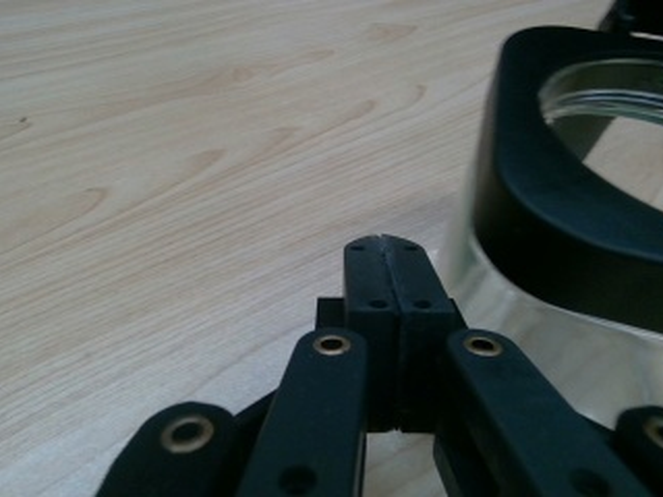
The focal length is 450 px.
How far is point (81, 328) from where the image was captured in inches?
5.47

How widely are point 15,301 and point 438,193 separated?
0.157 metres

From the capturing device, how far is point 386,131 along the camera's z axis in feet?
0.696

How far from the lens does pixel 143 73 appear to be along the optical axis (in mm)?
238

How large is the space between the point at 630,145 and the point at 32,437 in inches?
10.32

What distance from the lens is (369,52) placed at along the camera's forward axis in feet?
0.860

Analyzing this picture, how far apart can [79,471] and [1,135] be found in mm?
160

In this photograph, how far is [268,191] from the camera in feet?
0.597

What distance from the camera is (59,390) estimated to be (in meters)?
0.126

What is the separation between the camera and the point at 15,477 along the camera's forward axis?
11.2 cm

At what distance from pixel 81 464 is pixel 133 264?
0.215ft

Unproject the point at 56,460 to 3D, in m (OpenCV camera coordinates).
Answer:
(-0.070, 0.055, 0.114)

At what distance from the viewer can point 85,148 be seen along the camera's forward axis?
19.6cm

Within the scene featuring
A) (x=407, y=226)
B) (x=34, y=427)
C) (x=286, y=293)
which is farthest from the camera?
(x=407, y=226)

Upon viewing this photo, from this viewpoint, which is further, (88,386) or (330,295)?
(330,295)

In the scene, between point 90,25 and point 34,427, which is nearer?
point 34,427

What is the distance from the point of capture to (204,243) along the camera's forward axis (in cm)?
16.3

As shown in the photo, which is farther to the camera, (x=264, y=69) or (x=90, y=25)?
(x=90, y=25)

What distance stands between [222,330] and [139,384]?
0.028 meters

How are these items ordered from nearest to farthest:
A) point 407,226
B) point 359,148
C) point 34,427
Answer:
point 34,427
point 407,226
point 359,148

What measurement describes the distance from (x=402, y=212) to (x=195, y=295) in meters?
0.084

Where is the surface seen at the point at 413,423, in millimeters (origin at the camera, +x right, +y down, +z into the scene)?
(15, 32, 81)

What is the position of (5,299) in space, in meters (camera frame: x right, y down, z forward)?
(-0.106, 0.016, 0.145)
